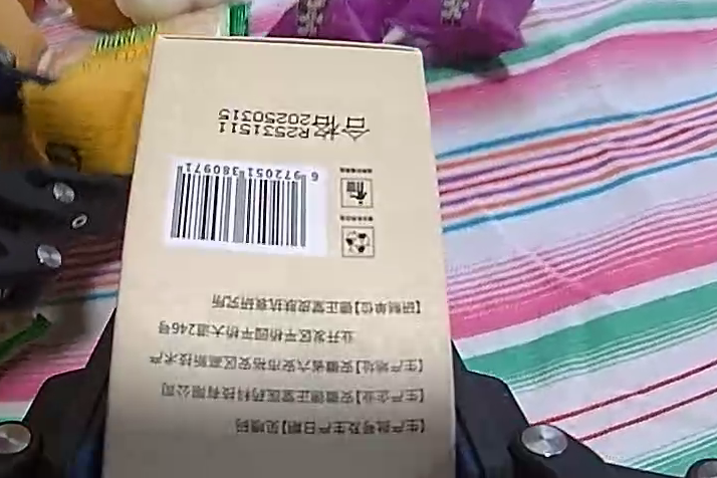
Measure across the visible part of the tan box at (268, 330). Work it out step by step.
Actual size: about 5.1 cm
Endpoints: (116, 327), (449, 334)
Size in the image = sqrt((449 - 116)^2 + (334 - 327)^2) = 333 px
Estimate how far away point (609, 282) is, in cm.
16.1
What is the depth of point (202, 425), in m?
0.083
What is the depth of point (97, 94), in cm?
19.9
